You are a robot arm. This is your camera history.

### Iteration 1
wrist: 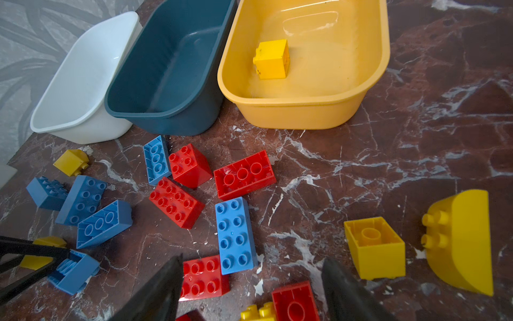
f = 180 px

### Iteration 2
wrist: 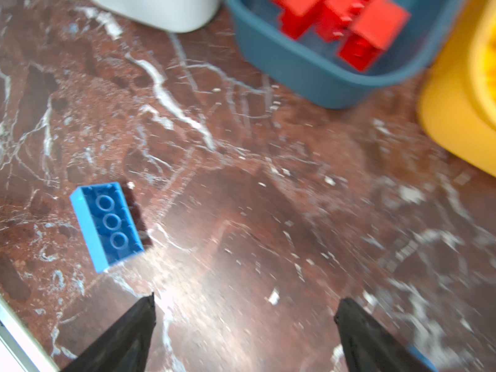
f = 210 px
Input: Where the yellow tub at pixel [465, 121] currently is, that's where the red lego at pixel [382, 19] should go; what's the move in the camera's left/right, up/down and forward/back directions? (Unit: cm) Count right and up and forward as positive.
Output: 3.7, -8.9, -3.0
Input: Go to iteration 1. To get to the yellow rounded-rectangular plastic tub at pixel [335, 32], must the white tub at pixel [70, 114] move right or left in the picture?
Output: right
